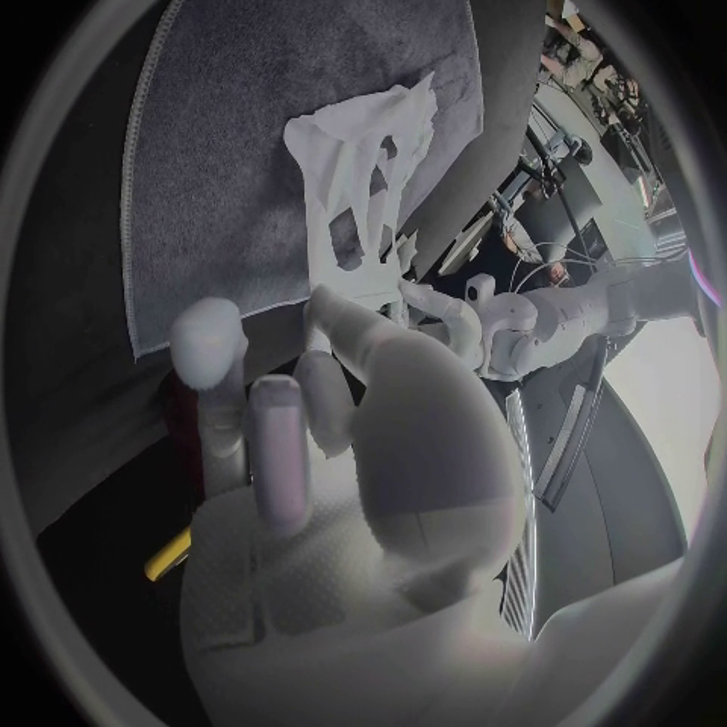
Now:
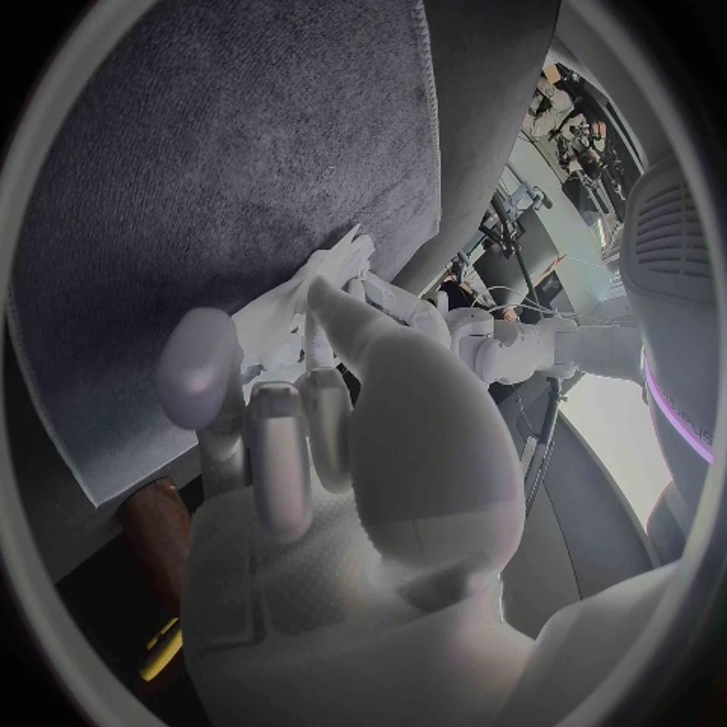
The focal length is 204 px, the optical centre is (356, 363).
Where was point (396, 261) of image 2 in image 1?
[446, 150]
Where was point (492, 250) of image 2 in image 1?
[534, 198]
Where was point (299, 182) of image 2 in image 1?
[385, 23]
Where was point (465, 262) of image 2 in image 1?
[506, 210]
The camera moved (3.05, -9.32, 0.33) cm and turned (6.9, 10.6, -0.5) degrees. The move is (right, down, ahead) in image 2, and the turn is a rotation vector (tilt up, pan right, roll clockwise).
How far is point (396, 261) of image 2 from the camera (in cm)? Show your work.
In image 1: (446, 150)
Lens distortion: too large to triangulate
Depth ≈ 22.7 cm
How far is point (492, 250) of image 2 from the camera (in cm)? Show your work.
In image 1: (534, 198)
Lens distortion: too large to triangulate
Depth ≈ 99.1 cm
